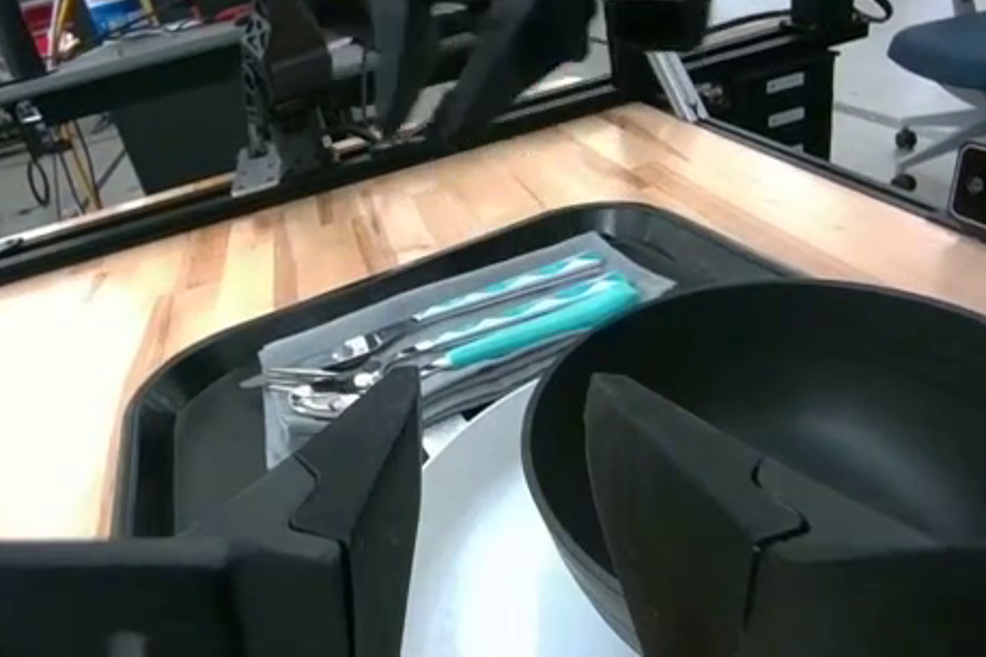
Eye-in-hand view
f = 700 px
the black bowl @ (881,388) z distance from camera: 235mm
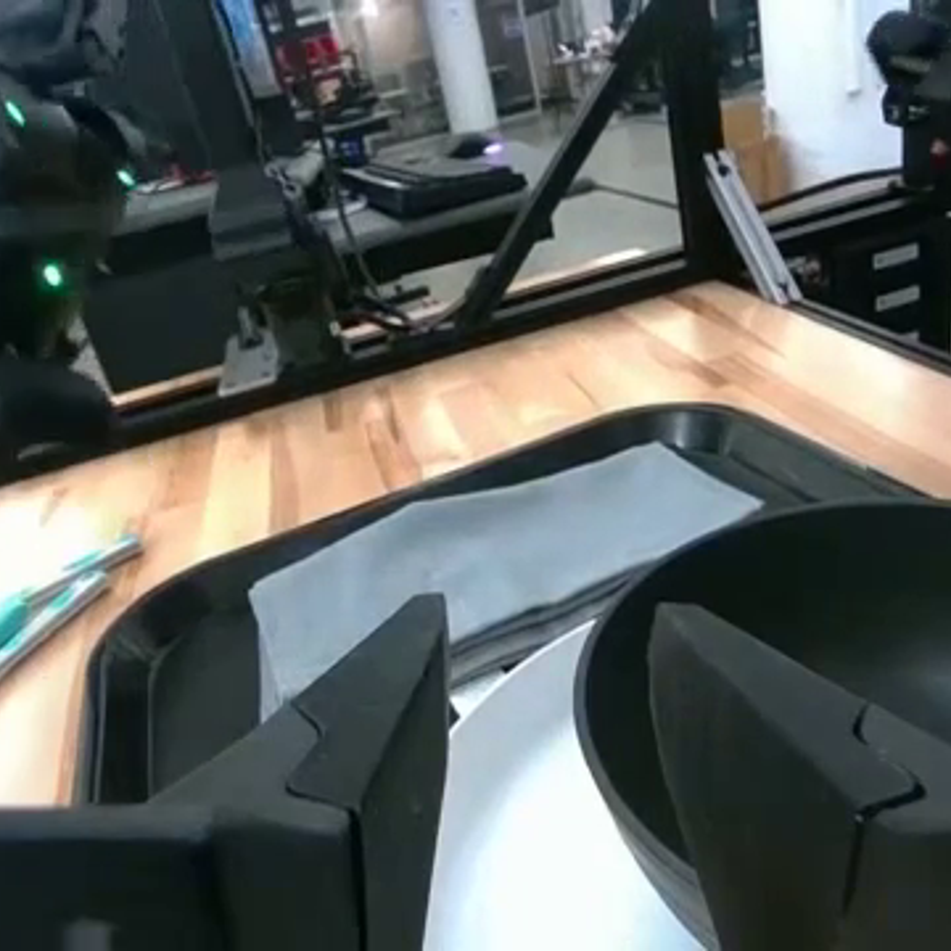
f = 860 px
the grey napkin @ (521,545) z distance from camera: 405mm
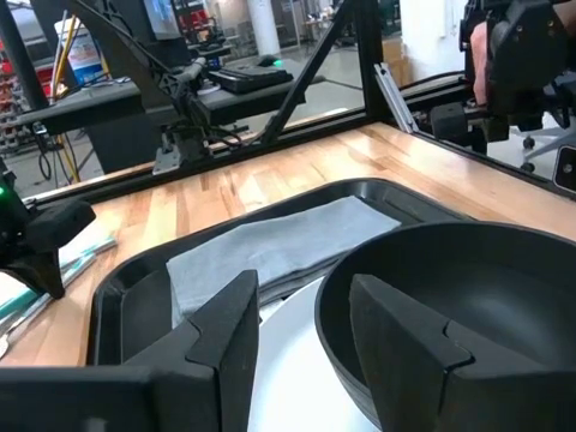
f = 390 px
the black bowl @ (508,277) z distance from camera: 237mm
